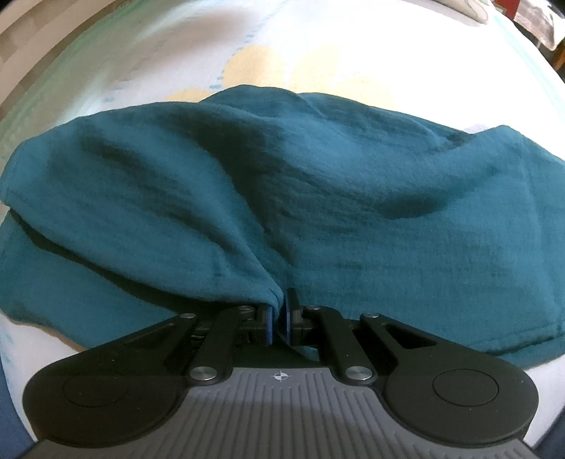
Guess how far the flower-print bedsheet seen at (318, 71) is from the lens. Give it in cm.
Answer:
24.1 centimetres
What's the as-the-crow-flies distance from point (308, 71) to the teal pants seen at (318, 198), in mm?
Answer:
180 millimetres
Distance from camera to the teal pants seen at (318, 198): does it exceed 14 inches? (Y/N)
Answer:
N
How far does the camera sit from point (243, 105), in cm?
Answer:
19.0 centimetres
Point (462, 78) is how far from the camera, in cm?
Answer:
23.8 centimetres
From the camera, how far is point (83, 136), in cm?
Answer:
16.2 centimetres
